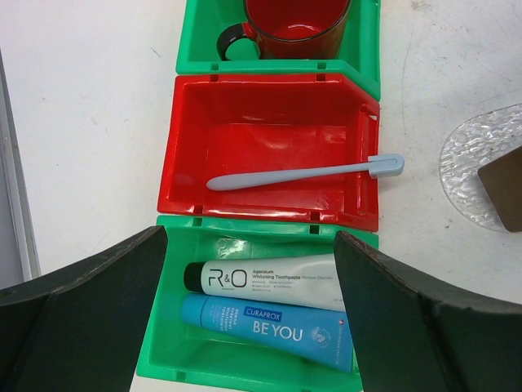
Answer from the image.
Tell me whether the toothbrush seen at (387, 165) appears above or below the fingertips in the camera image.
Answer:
above
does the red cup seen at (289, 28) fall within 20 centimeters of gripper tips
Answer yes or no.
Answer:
no
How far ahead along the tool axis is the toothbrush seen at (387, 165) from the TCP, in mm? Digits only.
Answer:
105
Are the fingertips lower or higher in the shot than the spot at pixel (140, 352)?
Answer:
higher
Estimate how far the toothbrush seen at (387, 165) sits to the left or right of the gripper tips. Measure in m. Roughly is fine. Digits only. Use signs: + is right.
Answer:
0.11
